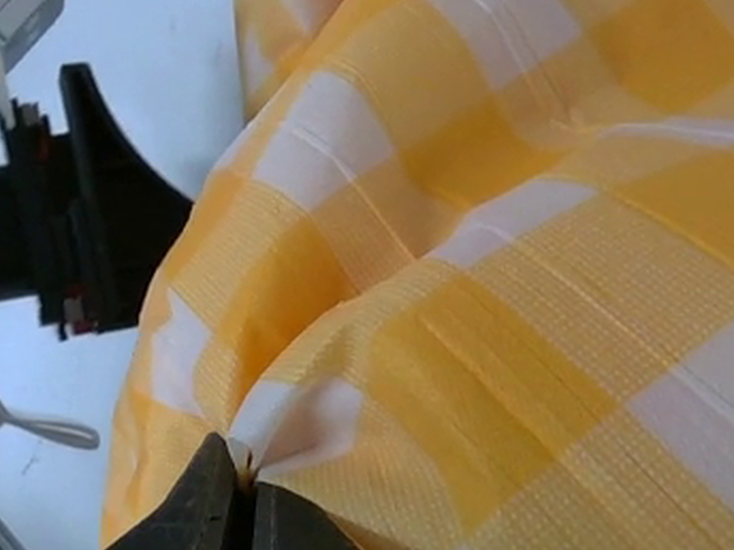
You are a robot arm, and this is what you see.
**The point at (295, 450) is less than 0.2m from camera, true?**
Yes

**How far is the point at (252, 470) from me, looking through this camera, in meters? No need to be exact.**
Roughly 0.12m

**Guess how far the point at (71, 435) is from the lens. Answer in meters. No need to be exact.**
Roughly 0.55m

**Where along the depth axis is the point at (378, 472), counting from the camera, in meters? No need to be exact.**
Roughly 0.12m

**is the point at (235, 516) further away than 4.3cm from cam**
Yes

